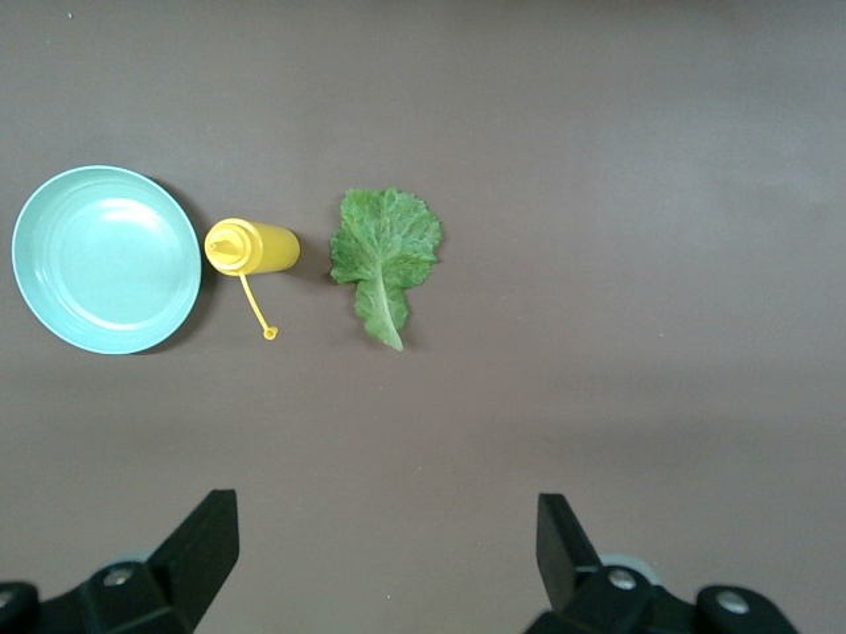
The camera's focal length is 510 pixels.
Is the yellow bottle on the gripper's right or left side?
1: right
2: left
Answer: 2
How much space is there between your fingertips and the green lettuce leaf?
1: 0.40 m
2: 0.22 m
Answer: 1
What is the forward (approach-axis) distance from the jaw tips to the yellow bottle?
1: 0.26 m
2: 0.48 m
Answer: 1
